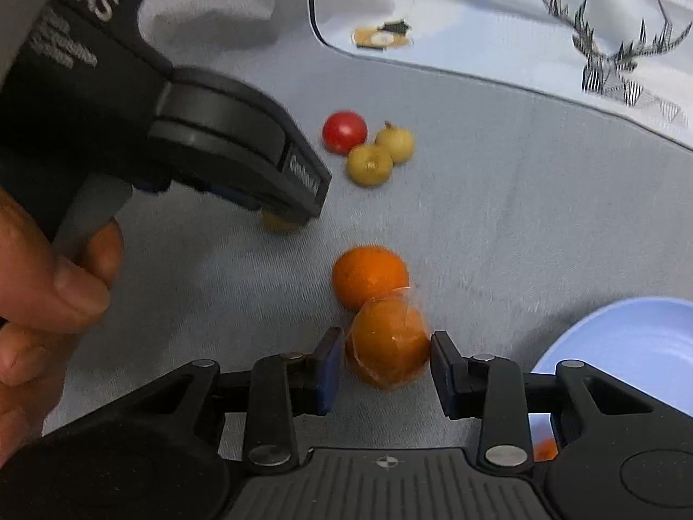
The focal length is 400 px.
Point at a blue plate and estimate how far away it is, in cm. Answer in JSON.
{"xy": [662, 341], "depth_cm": 18.4}
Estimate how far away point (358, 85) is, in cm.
33.3
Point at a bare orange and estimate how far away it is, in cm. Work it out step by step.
Pixel: (370, 276)
Opposite edges: (333, 290), (400, 257)
Span in the image = sqrt((400 - 333)**2 + (290 - 257)**2) = 75 px
True span ~ 3.7 cm
Distance = focal length * true span / span in the image = 400 * 3.7 / 75 = 19.7 cm
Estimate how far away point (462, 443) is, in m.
0.168
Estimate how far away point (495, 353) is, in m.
0.196
